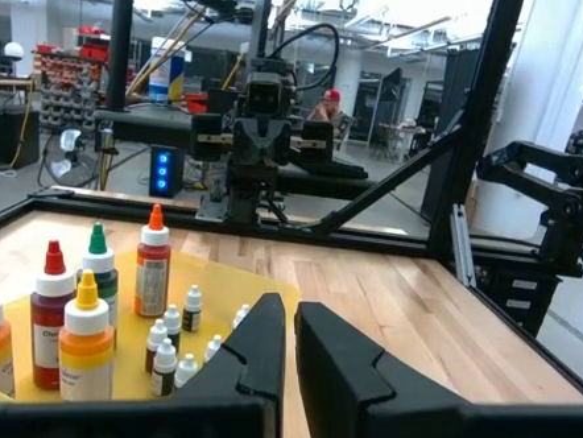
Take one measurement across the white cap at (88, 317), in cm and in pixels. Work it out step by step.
True size: about 2.7 cm
Opposite edges: (65, 317), (107, 317)
Size in the image = 107 - 65 = 42 px
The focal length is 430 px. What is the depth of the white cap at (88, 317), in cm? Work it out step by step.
Distance = focal length * true size / size in the image = 430 * 2.7 / 42 = 27.6 cm
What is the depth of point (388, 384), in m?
0.063
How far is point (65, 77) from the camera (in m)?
3.175
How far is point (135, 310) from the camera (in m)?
0.441
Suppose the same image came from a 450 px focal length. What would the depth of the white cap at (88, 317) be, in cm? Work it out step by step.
Distance = focal length * true size / size in the image = 450 * 2.7 / 42 = 28.9 cm
